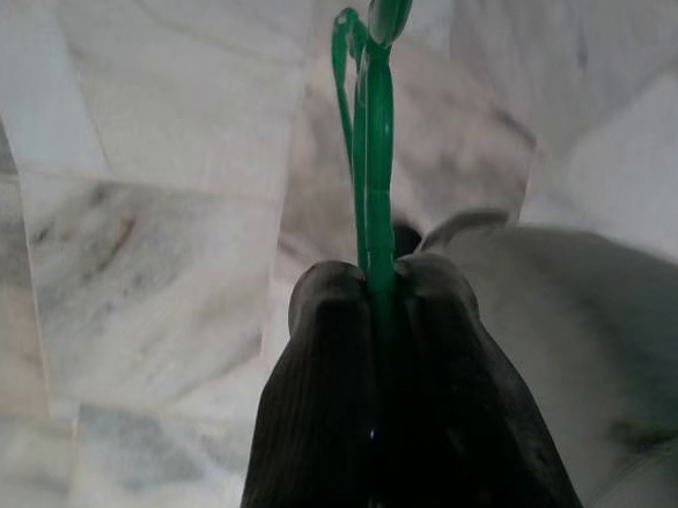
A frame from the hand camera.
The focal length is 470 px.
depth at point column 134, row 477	67 cm
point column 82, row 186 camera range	61 cm
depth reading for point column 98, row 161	61 cm
